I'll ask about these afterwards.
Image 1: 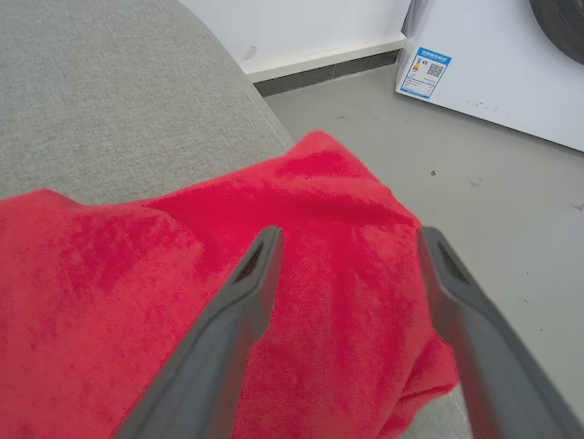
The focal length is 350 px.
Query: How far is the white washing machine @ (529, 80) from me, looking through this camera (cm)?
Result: ~68.8 cm.
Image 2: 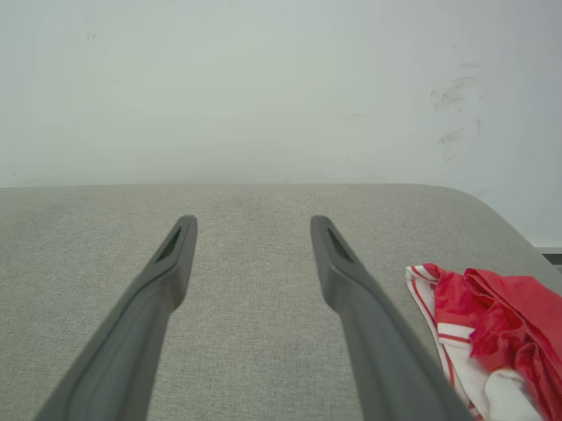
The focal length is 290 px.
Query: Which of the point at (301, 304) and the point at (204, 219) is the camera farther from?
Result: The point at (204, 219).
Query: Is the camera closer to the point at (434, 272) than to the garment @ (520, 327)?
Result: Nope.
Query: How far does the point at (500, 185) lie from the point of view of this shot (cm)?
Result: ~71.5 cm.
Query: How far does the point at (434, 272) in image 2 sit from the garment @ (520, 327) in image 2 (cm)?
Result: ~7.5 cm.
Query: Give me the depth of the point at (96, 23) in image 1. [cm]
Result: ~26.0 cm.
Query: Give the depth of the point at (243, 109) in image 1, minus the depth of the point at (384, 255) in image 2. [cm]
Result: -10.8 cm.
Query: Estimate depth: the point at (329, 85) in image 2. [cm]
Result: ~60.1 cm.
